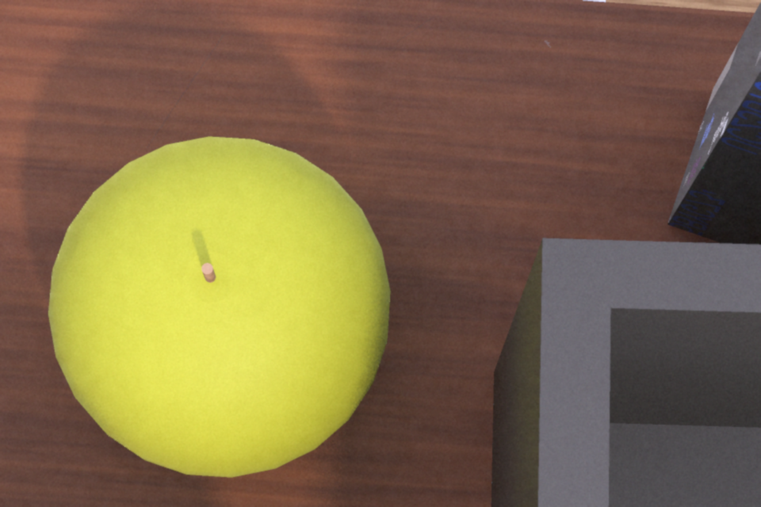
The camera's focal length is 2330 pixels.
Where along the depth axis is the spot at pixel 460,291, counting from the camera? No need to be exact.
Approximately 598 millimetres.

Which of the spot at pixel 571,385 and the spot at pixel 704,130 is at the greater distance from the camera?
Probably the spot at pixel 704,130.

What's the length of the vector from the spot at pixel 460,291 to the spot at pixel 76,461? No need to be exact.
It comes to 107 millimetres.

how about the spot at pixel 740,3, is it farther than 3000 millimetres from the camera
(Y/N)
N

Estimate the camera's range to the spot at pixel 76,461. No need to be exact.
The camera is 589 millimetres from the spot at pixel 76,461.

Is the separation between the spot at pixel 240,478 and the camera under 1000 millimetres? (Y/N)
Y

